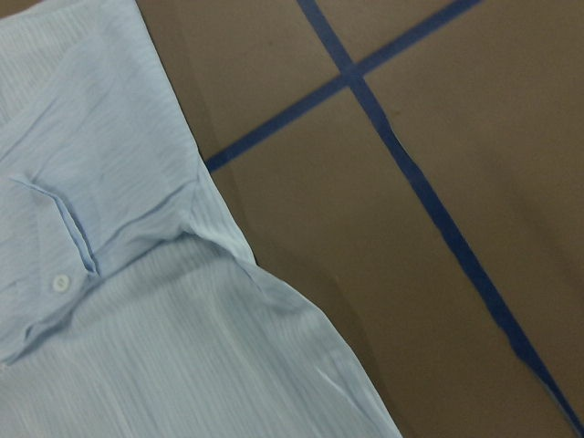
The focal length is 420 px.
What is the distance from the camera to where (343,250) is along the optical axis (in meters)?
0.26

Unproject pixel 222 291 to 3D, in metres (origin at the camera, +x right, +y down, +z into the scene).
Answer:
(-0.046, 0.047, 0.271)

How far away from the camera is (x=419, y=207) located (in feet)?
0.82

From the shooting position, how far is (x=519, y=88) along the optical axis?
0.24 m

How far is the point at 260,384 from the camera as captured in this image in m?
0.26

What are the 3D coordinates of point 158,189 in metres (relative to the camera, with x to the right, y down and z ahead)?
(-0.091, -0.019, 0.285)

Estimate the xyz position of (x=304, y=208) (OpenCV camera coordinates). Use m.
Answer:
(0.007, -0.006, 0.266)

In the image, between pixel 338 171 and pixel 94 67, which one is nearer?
pixel 338 171

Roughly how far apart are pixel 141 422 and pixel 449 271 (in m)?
0.22

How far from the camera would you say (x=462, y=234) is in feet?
0.79

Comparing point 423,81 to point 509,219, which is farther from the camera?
point 423,81

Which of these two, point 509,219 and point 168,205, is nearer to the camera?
point 509,219

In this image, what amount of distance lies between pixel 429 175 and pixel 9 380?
32.9 centimetres

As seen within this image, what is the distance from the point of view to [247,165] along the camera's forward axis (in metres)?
0.28

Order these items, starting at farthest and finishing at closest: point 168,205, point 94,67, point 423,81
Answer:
point 94,67, point 168,205, point 423,81

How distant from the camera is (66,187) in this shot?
12.36 inches

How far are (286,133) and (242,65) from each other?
0.197 feet

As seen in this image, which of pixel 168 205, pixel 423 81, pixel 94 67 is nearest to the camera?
pixel 423 81

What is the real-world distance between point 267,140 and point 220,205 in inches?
2.08

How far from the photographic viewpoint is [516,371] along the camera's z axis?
0.23 m

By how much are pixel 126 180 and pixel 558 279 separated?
27.6cm

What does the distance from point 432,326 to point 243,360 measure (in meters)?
0.12

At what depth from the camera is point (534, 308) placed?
0.746ft
